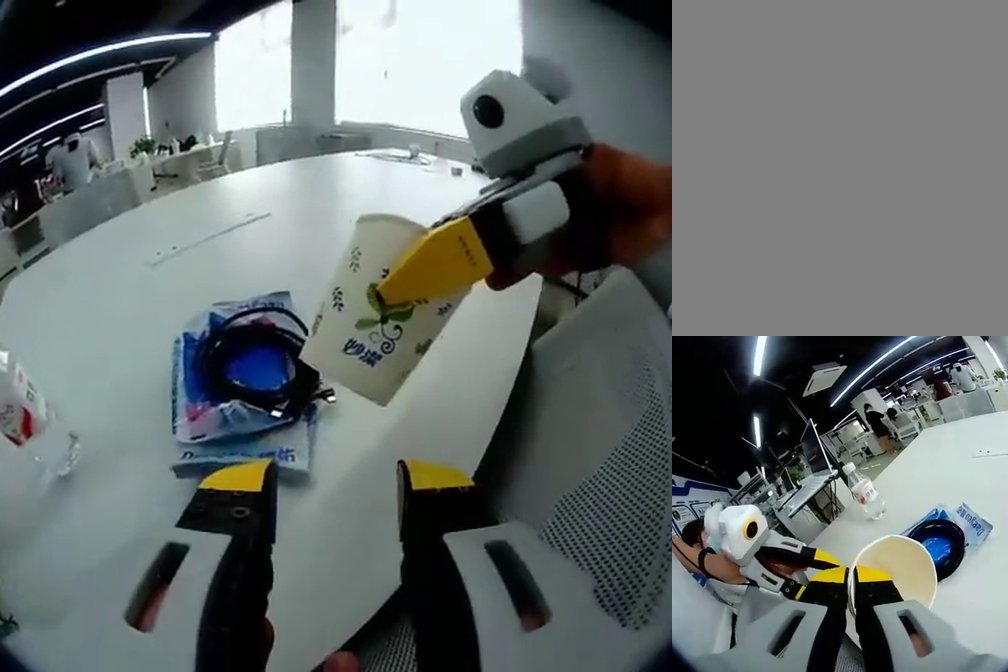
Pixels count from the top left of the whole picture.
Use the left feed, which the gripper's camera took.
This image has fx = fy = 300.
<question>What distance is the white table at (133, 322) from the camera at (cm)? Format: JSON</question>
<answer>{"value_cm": 34.0}</answer>
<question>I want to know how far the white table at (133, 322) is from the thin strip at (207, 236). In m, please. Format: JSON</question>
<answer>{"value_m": 0.281}</answer>
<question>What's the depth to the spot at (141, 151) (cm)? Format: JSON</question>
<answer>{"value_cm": 236.3}</answer>
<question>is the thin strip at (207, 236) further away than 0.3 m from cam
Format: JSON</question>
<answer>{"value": true}</answer>
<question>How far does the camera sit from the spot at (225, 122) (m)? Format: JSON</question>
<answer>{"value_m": 3.460}</answer>
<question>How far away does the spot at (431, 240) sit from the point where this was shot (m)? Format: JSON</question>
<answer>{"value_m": 0.110}</answer>
